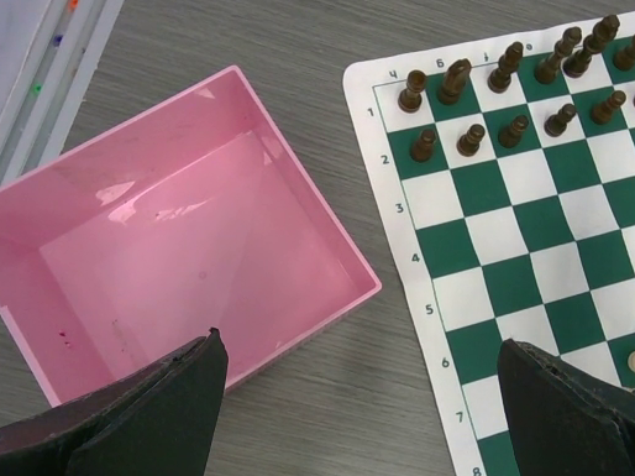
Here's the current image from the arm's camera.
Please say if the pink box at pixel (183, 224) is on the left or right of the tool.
left
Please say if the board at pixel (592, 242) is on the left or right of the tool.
right
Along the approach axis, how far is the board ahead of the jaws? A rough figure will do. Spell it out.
seventeen centimetres
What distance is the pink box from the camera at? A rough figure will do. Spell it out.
thirty-two centimetres
